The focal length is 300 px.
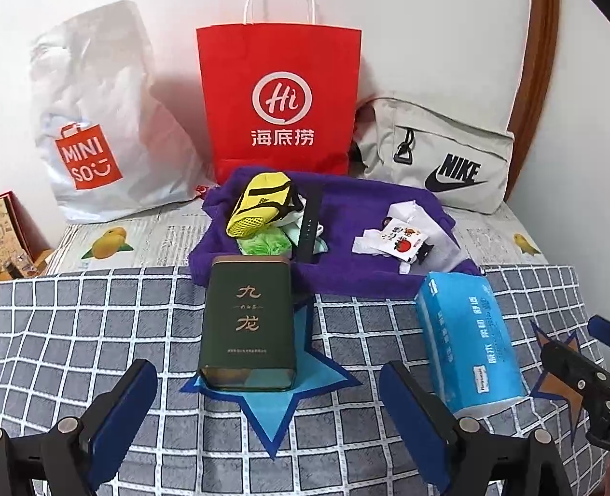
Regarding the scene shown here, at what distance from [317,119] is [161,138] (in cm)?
22.8

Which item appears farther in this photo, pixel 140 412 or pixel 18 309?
pixel 18 309

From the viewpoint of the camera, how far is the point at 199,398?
23.2 cm

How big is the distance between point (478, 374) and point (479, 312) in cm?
7.2

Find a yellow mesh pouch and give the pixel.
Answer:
(258, 204)

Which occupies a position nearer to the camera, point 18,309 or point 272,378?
point 272,378

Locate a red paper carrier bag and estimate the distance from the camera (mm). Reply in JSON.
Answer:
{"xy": [281, 90], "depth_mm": 385}

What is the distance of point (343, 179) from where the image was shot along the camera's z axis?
471mm

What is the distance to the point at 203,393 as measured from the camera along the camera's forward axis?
0.783 ft

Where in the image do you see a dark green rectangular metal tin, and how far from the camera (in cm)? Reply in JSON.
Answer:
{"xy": [246, 327], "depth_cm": 23.4}

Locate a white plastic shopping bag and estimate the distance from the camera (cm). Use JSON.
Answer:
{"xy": [99, 115], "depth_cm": 27.2}

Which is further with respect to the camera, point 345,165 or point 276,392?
point 345,165

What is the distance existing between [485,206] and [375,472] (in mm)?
512

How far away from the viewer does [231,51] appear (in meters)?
0.334

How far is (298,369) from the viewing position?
0.275 meters

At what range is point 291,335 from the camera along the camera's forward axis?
9.30 inches

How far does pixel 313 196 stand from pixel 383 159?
176mm

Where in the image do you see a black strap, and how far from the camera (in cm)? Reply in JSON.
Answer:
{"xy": [308, 231], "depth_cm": 36.4}

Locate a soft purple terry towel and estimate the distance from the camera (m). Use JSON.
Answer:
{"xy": [350, 255], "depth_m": 0.384}

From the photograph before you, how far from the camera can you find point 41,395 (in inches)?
7.64

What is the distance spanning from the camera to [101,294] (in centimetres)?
29.1

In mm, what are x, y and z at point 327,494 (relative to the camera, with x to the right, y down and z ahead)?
(27, 203, 185)

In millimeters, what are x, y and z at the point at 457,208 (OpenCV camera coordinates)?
(298, -82, 523)
